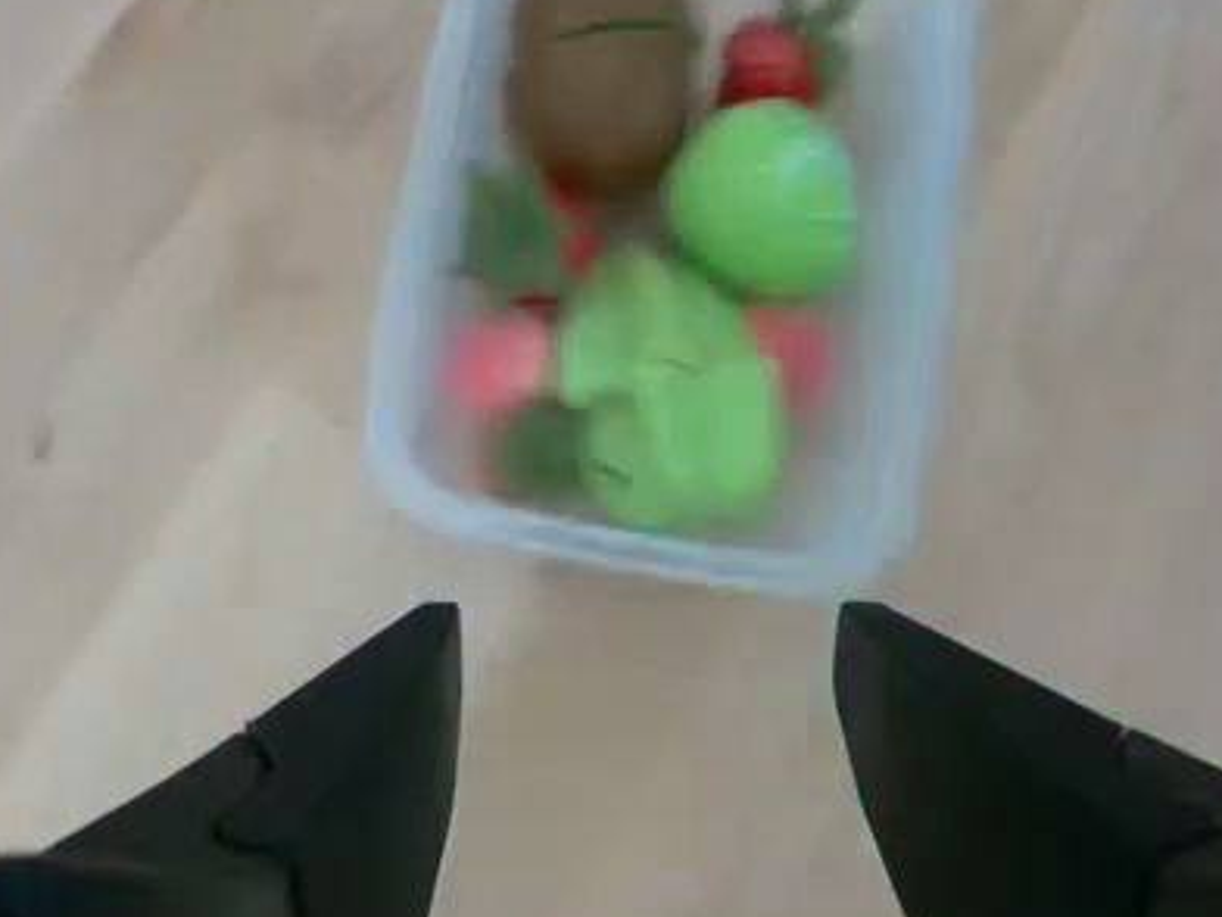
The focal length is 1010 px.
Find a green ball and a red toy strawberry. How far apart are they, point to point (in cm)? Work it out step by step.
Green ball: at (762, 176), depth ≈ 23.1 cm
Red toy strawberry: at (784, 48), depth ≈ 25.2 cm
Offset in the image plane ≈ 4.0 cm
Depth offset = 25.2 − 23.1 = 2.1 cm
Straight-line distance = √(offset in the image plane² + depth offset²) = √(4.0² + 2.1²) = 4.5 cm
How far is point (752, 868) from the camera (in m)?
0.25
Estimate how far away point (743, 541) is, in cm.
26.2
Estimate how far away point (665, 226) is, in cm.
24.5
